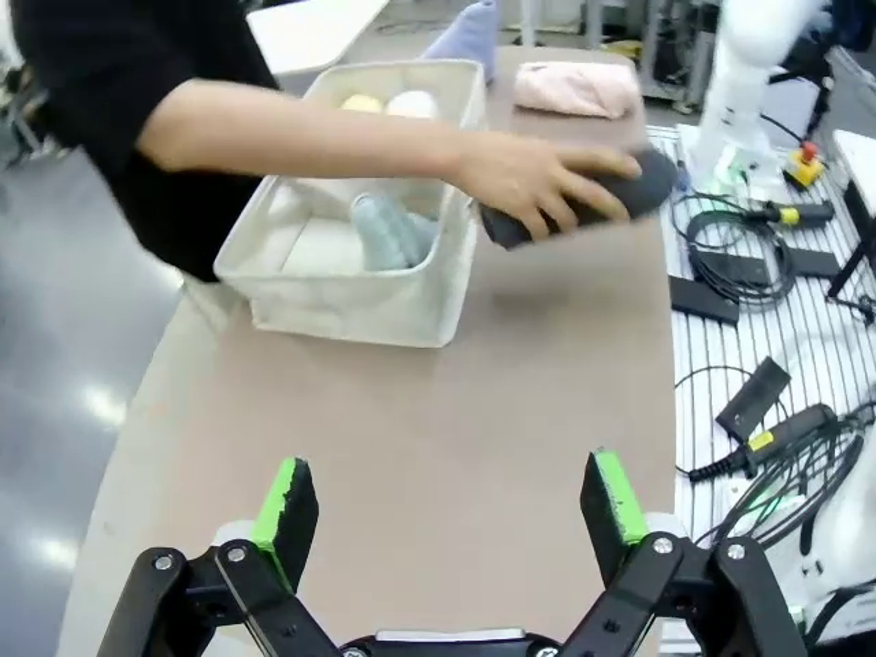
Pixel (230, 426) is 0.0 inches above the table.
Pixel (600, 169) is 8.0 inches above the table.
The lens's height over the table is 20.0 inches.
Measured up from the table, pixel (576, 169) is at 8.0 inches.
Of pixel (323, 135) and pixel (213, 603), pixel (213, 603) is higher.
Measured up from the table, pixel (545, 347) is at 0.0 inches.
